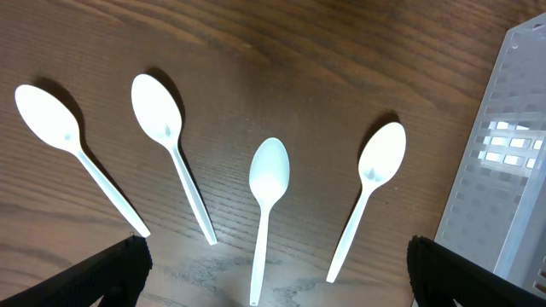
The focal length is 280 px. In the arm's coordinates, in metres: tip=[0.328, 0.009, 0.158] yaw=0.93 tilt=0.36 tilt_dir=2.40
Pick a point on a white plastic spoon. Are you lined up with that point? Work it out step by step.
White plastic spoon: pixel (270, 167)
Where the gripper would land: (266, 172)
Offset right in the image ≈ 0.004 m
Offset up in the image ≈ 0.005 m
Image right, in the arm's axes = (cos(yaw), sin(yaw)) = (cos(0.93), sin(0.93)) = (0.598, 0.802)
Image up, in the arm's axes = (-sin(yaw), cos(yaw)) = (-0.802, 0.598)
Move = offset right * image right + offset up * image up = 0.004 * (0.598, 0.802) + 0.005 * (-0.802, 0.598) = (-0.002, 0.006) m
Goal = tip + move = (0.328, 0.009) + (-0.002, 0.006) = (0.326, 0.015) m
Distance to move = sqrt((-0.002)^2 + 0.006^2) = 0.006 m
Lined up (within 0.02 m)? 0.006 < 0.02, so yes
